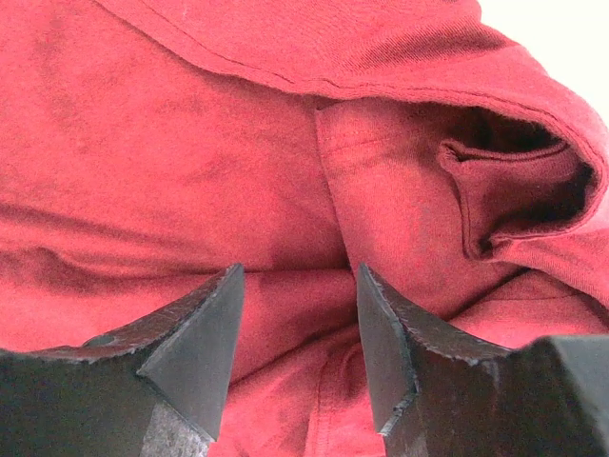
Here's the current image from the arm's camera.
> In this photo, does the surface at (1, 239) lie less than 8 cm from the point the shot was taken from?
no
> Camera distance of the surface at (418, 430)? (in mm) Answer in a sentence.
The range from the camera to the surface at (418, 430) is 67 mm.
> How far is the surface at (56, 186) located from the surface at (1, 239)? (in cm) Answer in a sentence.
Taking depth into account, the surface at (56, 186) and the surface at (1, 239) are 3.7 cm apart.
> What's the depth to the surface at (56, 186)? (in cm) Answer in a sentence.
The surface at (56, 186) has a depth from the camera of 16.3 cm.
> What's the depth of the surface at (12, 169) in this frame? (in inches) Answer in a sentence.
The estimated depth of the surface at (12, 169) from the camera is 6.2 in.
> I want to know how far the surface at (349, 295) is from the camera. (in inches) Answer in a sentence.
Looking through the camera, the surface at (349, 295) is about 7.6 in away.
